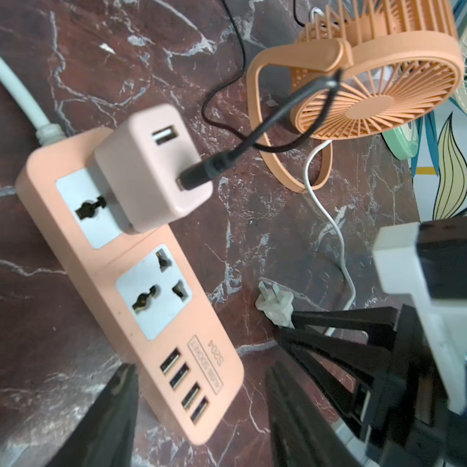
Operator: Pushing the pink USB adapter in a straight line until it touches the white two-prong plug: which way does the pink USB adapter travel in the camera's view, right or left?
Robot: right
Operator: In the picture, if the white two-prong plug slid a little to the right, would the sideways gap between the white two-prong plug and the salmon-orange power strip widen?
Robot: yes
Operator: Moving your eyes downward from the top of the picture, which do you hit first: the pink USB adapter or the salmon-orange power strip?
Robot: the pink USB adapter
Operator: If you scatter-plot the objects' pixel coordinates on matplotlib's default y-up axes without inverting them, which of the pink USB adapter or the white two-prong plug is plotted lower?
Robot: the pink USB adapter
